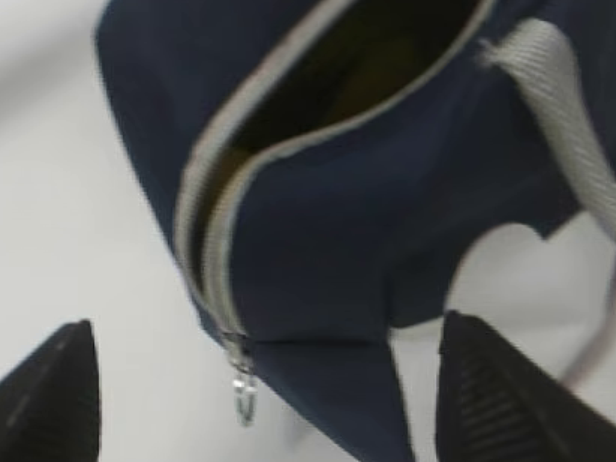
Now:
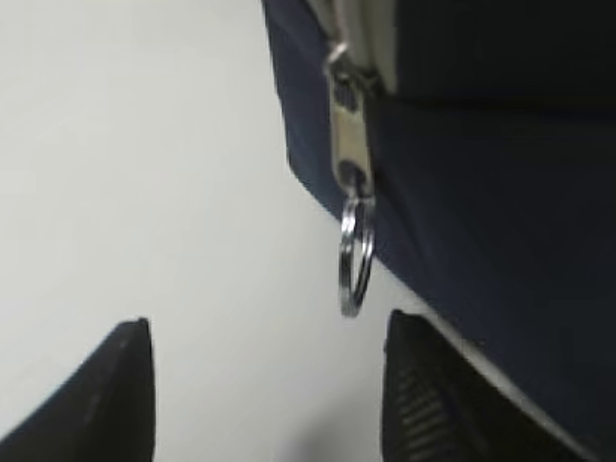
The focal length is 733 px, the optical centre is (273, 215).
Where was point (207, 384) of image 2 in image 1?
[183, 461]
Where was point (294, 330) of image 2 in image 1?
[230, 421]
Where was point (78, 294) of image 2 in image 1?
hidden
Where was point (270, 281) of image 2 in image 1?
[212, 391]
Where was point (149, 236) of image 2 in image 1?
[131, 370]
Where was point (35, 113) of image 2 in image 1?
[35, 287]
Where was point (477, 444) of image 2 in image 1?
on the gripper
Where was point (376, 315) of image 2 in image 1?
[277, 405]
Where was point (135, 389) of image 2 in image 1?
on the gripper
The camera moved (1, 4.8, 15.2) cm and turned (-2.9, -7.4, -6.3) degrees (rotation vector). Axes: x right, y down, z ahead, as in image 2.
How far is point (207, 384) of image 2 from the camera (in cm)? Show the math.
In image 1: (183, 461)
Lens distortion: small
With the camera's turn undone = (183, 461) rotated by (2.9, 7.4, 6.3) degrees = (255, 412)
Shift in x = 255 - 207 = 48 px
Pixels from centre = 255 - 273 = -18 px
Depth = (focal length · move right - pixels from centre · move ahead) / shift = (733 · 1 - (-18) · 15.2) / 48 = (733 - (-273.6)) / 48 = 1006.6 / 48 = 21.0 cm
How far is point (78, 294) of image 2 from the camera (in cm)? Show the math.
In image 1: hidden, so can't triangulate
Depth by eye ≈ 23.3 cm
